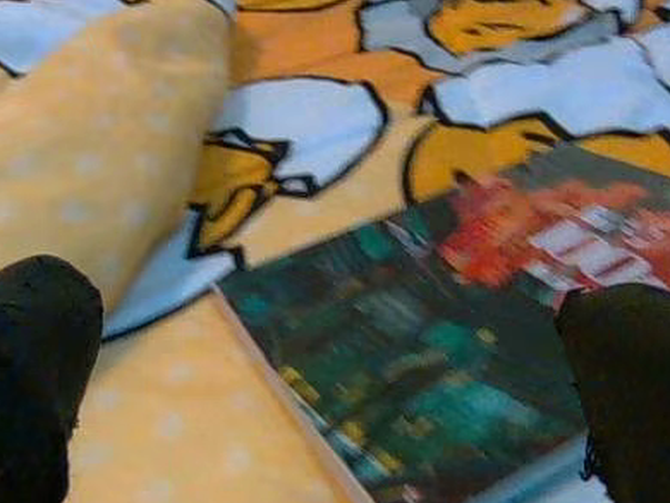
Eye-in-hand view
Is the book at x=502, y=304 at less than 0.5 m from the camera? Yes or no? Yes
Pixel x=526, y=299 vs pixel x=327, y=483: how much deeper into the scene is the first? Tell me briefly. That's about 0.043 m.
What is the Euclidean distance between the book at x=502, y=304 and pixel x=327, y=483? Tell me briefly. Estimated: 0.093 m.
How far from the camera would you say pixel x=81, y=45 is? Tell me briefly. Roughly 0.349 m.
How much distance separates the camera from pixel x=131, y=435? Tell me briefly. About 0.245 m from the camera.
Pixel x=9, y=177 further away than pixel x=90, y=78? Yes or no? No
